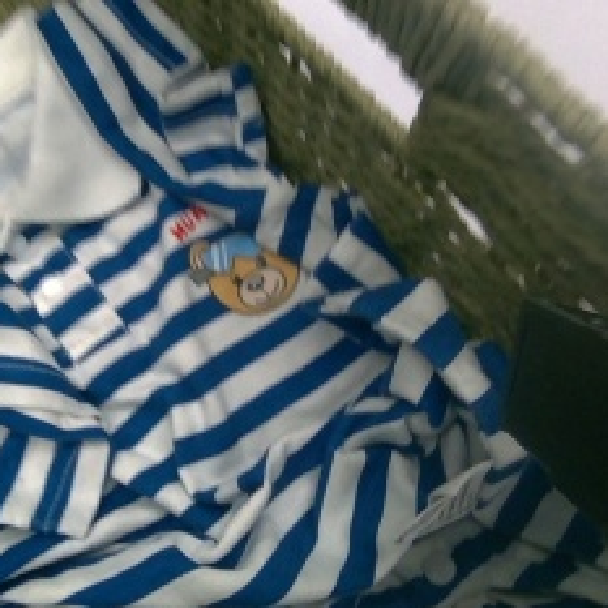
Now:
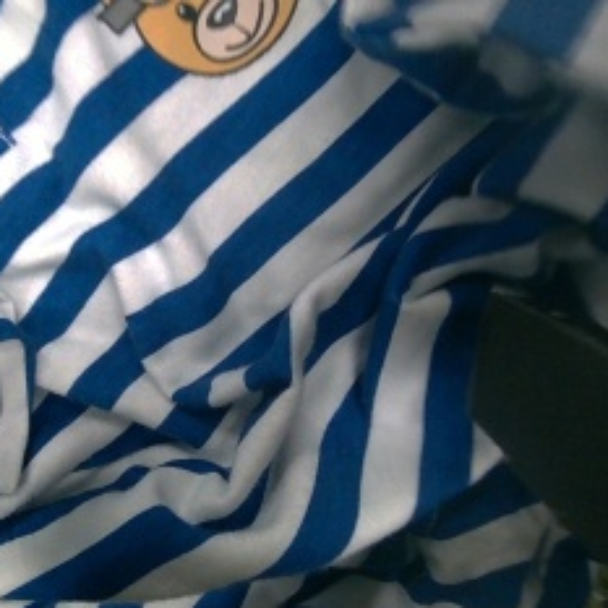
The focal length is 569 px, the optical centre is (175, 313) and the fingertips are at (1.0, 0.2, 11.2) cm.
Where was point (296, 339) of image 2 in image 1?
[269, 464]
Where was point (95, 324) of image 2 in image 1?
[153, 443]
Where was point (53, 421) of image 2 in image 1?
[116, 501]
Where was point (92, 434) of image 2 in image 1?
[139, 515]
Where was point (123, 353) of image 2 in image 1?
[168, 463]
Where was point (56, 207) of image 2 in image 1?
[145, 370]
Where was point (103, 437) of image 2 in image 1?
[146, 519]
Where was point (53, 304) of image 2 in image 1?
[131, 427]
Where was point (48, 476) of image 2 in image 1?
[105, 537]
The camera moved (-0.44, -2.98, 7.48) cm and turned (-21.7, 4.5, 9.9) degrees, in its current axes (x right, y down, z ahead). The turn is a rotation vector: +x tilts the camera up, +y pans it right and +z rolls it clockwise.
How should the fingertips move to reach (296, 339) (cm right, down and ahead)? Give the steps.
Same point in image 1: (269, 464)
Lens distortion: small
Corrected for the turn = (269, 464) rotated by (21.7, -4.5, -9.9) degrees = (227, 231)
Shift in y = 231 - 339 = -108 px
Pixels from centre = 231 - 313 = -82 px
Depth = (focal length · move down - pixels from centre · move ahead) / shift = (569 · (-2.98) - (-82) · 7.48) / (-108) = (-1695.62 - (-613.36)) / (-108) = -1082.26 / (-108) = 10.0 cm
Right of the camera = (x - centre x) · depth / focal length = (296 - 175) · 10.0 / 569 = 2.1 cm
Down from the camera = (y - centre y) · depth / focal length = (339 - 313) · 10.0 / 569 = 0.5 cm
Offset = (right, down, depth) - fingertips = (2.1, 0.5, 10.0) - (1.0, 0.2, 11.2) = (1.1, 0.3, -1.2) cm
Between the fingers? yes
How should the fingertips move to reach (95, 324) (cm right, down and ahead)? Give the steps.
Same point in image 1: (153, 443)
Lens distortion: small
Corrected for the turn = (153, 443) rotated by (21.7, -4.5, -9.9) degrees = (112, 231)
Shift in y = 231 - 324 = -93 px
Pixels from centre = 231 - 313 = -82 px
Depth = (focal length · move down - pixels from centre · move ahead) / shift = (569 · (-2.98) - (-82) · 7.48) / (-93) = (-1695.62 - (-613.36)) / (-93) = -1082.26 / (-93) = 11.6 cm
Right of the camera = (x - centre x) · depth / focal length = (95 - 175) · 11.6 / 569 = -1.6 cm
Down from the camera = (y - centre y) · depth / focal length = (324 - 313) · 11.6 / 569 = 0.2 cm
Offset = (right, down, depth) - fingertips = (-1.6, 0.2, 11.6) - (1.0, 0.2, 11.2) = (-2.6, 0.0, 0.4) cm
Between the fingers? maybe
